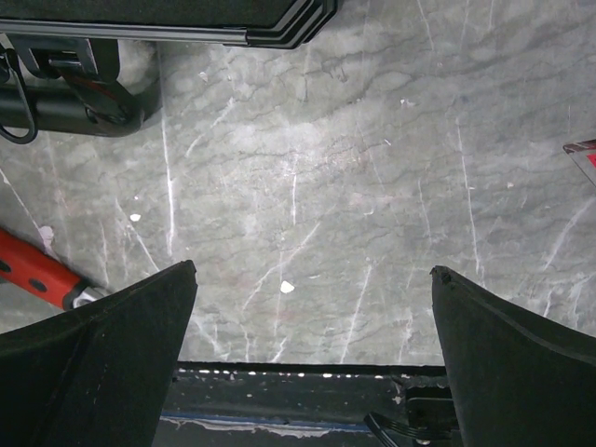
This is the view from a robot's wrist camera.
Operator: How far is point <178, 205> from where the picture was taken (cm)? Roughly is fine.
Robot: 25
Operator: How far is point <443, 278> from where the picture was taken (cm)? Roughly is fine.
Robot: 13
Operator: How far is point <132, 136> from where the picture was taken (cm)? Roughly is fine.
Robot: 23
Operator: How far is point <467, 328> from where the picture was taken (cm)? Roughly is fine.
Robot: 11
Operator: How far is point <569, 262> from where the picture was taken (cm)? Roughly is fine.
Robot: 20
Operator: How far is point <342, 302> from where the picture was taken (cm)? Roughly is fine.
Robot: 26
